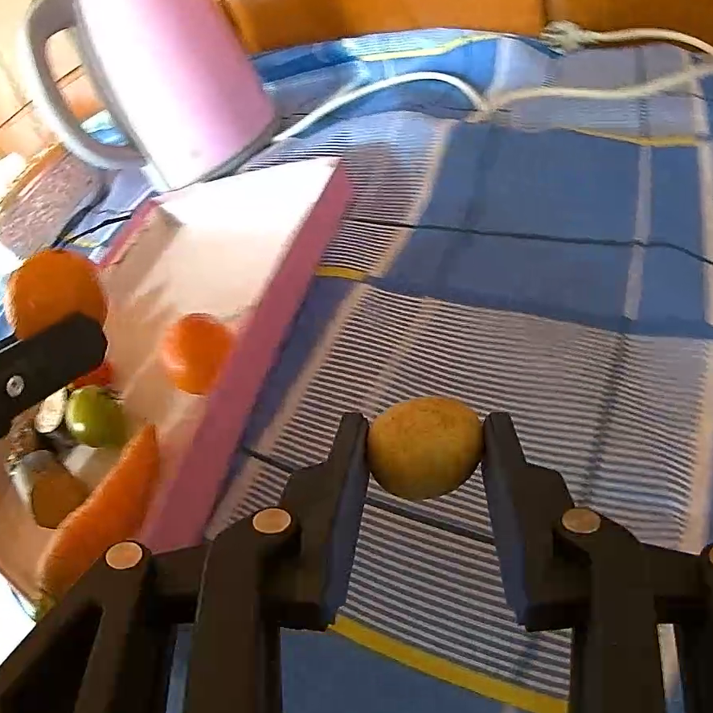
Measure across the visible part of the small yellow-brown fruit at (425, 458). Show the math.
Actual span ≈ 2.5 cm
Edges: (425, 397), (425, 500)
Apparent span = 500 - 397 = 103 px
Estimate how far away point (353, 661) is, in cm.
13.0
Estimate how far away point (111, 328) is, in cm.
29.9
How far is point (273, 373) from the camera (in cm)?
23.2
